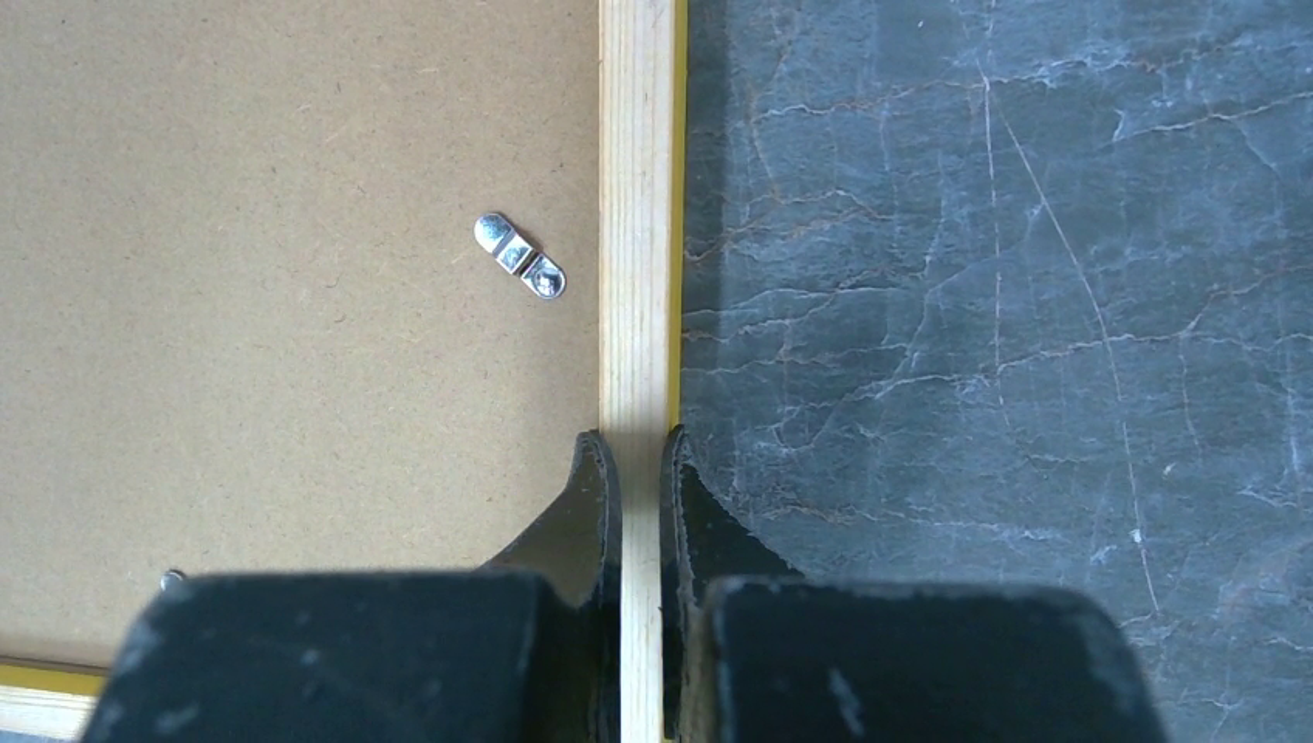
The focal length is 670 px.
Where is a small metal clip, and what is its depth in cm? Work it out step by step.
Location: (527, 263)
Opposite edges: (478, 219), (559, 293)
Size in the image = sqrt((559 - 478)**2 + (293 - 219)**2) = 110 px
Actual size ~ 2.6 cm
Depth = focal length * actual size / size in the image = 670 * 2.6 / 110 = 15.8 cm
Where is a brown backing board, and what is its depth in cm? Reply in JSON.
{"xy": [298, 401], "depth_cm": 17.3}
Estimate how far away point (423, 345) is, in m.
0.17
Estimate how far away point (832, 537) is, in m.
0.16
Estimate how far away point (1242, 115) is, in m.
0.13
